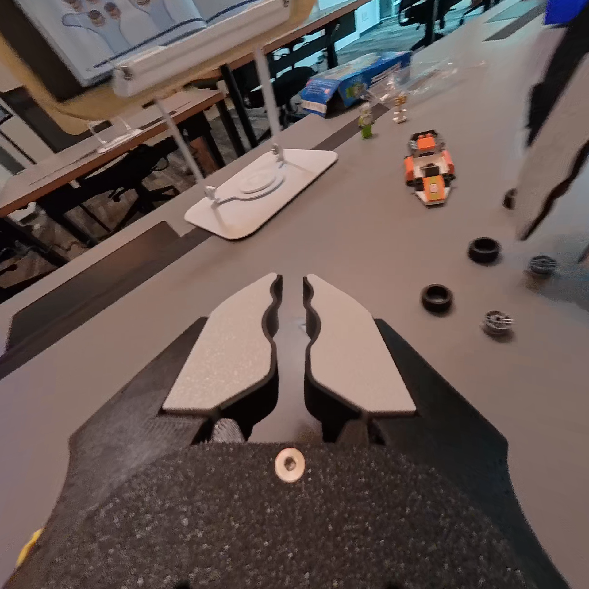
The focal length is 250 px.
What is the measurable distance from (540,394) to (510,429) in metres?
0.027

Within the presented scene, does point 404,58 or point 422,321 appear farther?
point 404,58

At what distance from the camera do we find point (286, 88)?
2043 millimetres

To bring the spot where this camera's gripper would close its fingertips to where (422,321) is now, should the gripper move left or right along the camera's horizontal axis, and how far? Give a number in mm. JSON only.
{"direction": "right", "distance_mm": 95}

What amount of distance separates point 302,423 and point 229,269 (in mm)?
187

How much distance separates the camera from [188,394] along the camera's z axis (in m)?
0.066

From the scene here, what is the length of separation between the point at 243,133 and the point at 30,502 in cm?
362.9

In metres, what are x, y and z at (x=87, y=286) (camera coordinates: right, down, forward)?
(-0.297, -0.012, 0.356)

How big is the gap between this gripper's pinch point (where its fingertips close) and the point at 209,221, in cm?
26.7

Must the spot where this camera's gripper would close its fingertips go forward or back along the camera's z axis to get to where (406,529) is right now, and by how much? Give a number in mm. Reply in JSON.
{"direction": "back", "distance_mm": 102}

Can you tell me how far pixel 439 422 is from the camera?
0.061m

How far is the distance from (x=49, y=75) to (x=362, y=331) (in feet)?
1.106

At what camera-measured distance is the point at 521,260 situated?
0.189 meters

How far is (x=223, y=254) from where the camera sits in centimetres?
30.9

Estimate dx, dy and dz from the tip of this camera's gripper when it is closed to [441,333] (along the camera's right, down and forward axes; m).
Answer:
(0.104, 0.037, 0.028)

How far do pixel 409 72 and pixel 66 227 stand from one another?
1.868m

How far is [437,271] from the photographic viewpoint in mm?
204

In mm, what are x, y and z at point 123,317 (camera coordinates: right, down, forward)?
(-198, 27, 285)

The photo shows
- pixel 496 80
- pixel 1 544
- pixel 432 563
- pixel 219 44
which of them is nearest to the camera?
pixel 432 563

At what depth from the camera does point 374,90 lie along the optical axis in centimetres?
46.8

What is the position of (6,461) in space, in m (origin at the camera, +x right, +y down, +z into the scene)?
(-0.241, 0.140, 0.207)

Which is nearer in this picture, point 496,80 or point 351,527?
point 351,527

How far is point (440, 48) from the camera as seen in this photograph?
611mm

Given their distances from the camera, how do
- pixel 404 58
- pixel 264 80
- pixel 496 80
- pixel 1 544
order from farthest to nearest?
pixel 404 58 > pixel 496 80 > pixel 264 80 > pixel 1 544

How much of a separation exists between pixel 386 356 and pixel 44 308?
1.536 ft

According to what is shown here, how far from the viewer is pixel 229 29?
0.251 meters

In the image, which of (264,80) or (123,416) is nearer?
(123,416)
